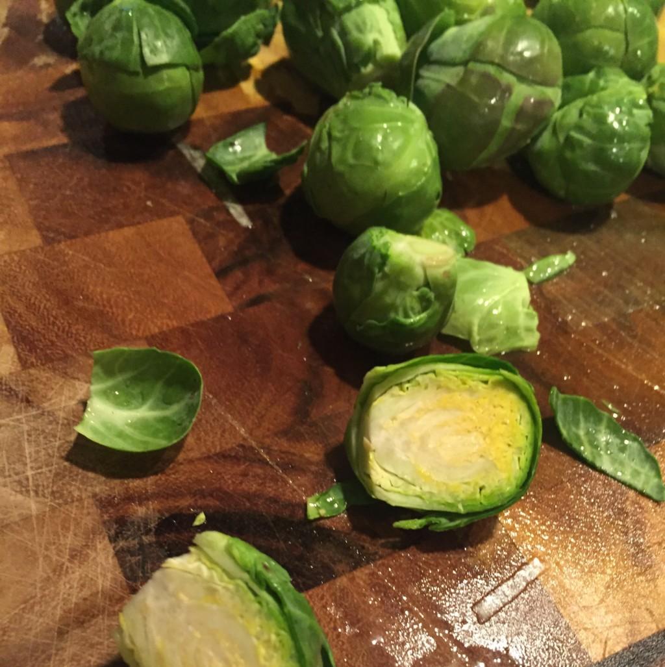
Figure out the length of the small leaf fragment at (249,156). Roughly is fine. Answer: 25 millimeters
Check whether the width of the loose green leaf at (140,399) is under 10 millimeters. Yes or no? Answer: no
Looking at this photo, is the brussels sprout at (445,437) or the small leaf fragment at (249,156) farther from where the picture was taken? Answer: the small leaf fragment
